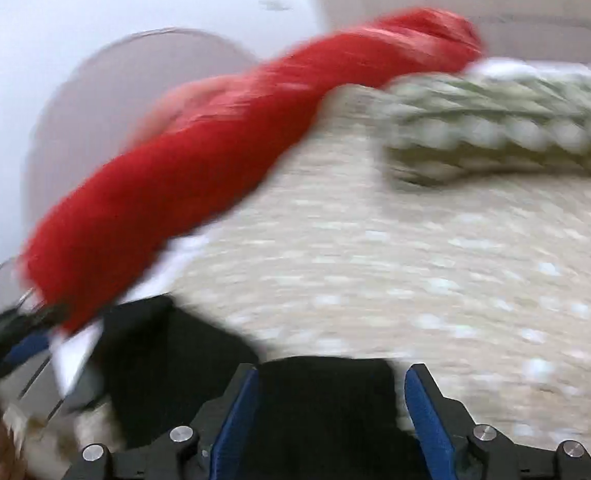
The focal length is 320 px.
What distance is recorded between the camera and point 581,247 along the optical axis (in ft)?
0.588

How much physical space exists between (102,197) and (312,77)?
0.397 meters

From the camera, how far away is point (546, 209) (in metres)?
0.230

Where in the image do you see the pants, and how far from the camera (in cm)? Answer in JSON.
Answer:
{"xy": [324, 440], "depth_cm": 15.1}

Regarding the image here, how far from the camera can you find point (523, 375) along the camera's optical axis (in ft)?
0.434

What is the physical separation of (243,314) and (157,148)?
1.000ft

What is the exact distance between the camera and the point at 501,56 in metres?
1.356

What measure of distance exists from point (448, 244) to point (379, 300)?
8.2 cm

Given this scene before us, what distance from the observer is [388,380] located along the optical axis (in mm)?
167

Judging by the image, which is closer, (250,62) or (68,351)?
(68,351)

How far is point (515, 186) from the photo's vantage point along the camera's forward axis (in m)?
0.273

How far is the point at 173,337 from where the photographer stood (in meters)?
0.279

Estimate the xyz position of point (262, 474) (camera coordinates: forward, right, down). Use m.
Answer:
(0.145, -0.022, 0.131)

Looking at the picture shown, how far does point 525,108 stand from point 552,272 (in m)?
0.175

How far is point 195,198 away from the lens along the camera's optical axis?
0.474 meters

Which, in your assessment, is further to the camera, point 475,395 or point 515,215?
point 515,215

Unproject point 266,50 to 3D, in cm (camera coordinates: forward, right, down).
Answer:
(168.9, -20.1, -116.6)

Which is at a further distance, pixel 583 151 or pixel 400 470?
pixel 583 151
